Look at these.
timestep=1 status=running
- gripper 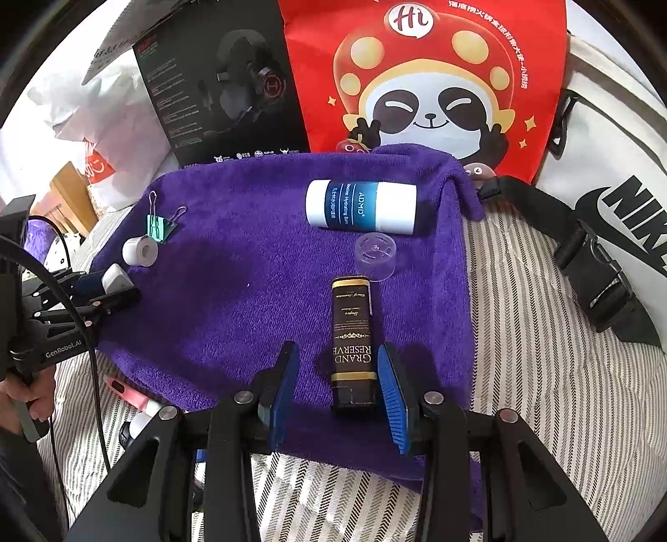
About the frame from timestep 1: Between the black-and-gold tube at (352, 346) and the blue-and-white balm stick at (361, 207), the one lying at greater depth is the blue-and-white balm stick.
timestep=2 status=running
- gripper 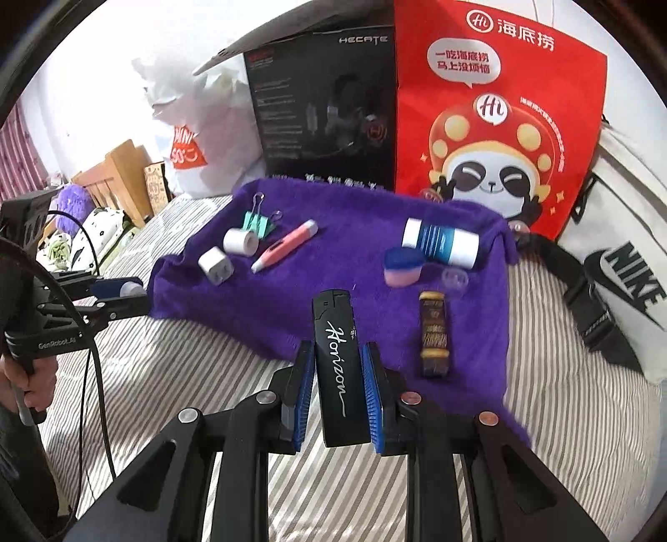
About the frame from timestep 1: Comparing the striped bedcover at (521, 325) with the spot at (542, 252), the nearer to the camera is the striped bedcover at (521, 325).
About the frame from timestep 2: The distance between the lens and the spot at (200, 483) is 2 inches.
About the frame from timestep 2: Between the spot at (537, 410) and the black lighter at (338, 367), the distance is 7 inches.
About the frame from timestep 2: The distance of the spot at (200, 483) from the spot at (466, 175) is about 12 inches.
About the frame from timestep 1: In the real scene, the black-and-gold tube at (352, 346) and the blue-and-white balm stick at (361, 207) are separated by 3 inches, point to point.
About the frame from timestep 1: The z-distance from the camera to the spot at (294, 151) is 10 inches.
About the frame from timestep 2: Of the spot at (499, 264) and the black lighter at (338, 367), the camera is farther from the spot at (499, 264).
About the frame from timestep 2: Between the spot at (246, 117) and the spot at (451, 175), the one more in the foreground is the spot at (451, 175).
